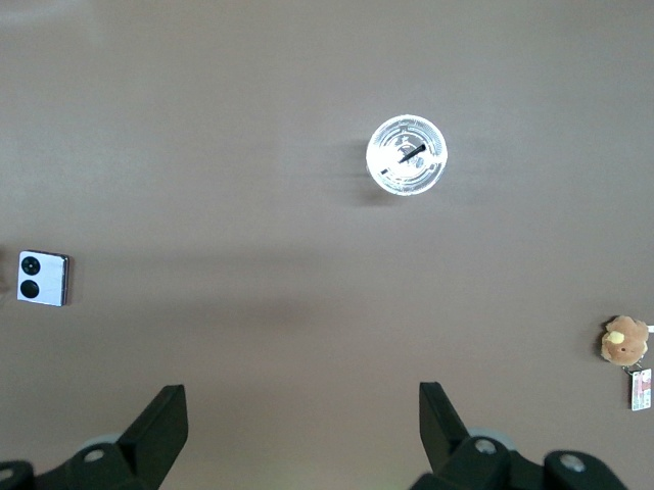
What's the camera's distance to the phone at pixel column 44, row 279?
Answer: 65.1 cm
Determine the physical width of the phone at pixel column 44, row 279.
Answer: 8.5 cm
